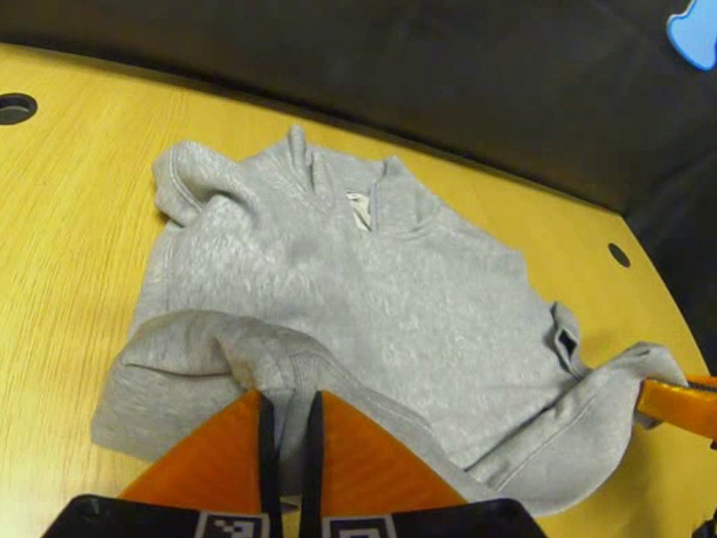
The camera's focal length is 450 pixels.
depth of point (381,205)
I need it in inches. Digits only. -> 14.8
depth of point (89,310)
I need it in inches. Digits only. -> 8.4
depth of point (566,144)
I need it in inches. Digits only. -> 20.5
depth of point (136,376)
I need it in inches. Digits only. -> 6.2
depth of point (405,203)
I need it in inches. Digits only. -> 15.3
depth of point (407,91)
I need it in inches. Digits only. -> 16.7
